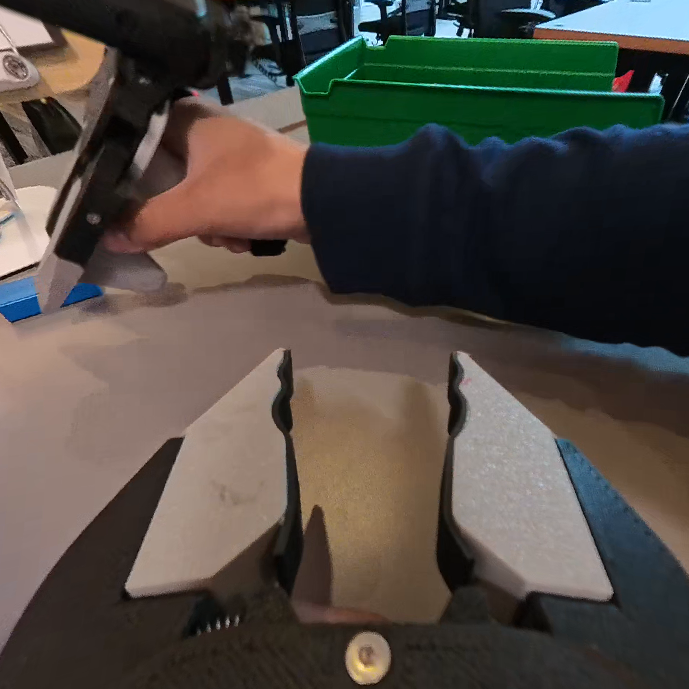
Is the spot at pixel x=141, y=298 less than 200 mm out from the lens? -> No
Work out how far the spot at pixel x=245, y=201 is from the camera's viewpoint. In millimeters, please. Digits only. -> 224
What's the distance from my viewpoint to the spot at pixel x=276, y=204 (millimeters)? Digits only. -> 225
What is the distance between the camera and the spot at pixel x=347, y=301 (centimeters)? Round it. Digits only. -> 29
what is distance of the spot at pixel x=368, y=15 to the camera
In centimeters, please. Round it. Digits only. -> 435
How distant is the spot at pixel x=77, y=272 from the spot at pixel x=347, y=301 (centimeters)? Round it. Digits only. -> 16
